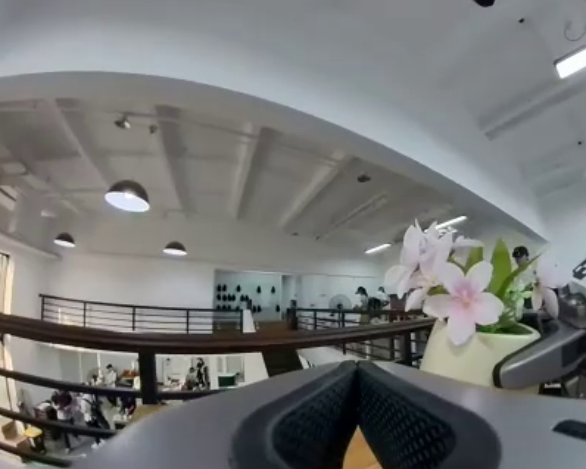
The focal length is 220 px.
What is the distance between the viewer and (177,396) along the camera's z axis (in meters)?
0.71

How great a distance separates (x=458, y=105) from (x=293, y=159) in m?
2.87

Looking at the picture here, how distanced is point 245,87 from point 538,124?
3933mm

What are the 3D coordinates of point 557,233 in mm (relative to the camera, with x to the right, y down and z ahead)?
(5269, -169, 2511)

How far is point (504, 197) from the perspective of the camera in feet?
6.69

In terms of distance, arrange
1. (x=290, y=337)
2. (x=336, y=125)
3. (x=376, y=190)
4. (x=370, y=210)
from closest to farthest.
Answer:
(x=290, y=337) < (x=336, y=125) < (x=376, y=190) < (x=370, y=210)

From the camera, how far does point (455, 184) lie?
5.312 ft

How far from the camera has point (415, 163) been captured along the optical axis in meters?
1.47

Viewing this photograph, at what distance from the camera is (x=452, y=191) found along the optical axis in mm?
1736

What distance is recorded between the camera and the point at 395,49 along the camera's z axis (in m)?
1.79

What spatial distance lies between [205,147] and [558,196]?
7170 millimetres

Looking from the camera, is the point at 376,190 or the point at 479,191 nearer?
the point at 479,191

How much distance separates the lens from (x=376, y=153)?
4.750 feet

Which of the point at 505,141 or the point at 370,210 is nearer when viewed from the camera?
the point at 505,141

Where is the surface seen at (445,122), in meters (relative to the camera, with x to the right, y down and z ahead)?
(1.547, -1.265, 1.892)

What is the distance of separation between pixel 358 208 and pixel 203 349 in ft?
15.99

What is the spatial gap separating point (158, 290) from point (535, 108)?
28.069 ft

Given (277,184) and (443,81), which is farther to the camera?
(277,184)

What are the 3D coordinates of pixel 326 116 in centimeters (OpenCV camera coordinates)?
(16.8, -70.3, 124.9)

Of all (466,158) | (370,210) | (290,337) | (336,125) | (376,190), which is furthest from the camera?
(370,210)

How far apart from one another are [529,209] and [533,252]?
4.865ft

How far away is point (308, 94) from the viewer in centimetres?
126.6

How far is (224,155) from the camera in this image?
13.602 ft
